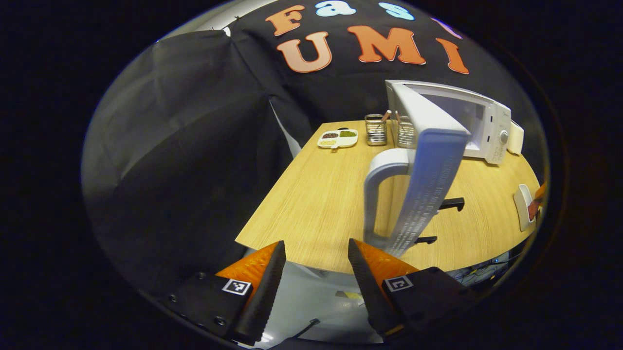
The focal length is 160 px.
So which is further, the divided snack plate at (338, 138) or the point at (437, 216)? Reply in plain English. The divided snack plate at (338, 138), it's more distant.
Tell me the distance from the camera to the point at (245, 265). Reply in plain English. 9 centimeters from the camera.
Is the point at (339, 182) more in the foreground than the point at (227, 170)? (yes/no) yes
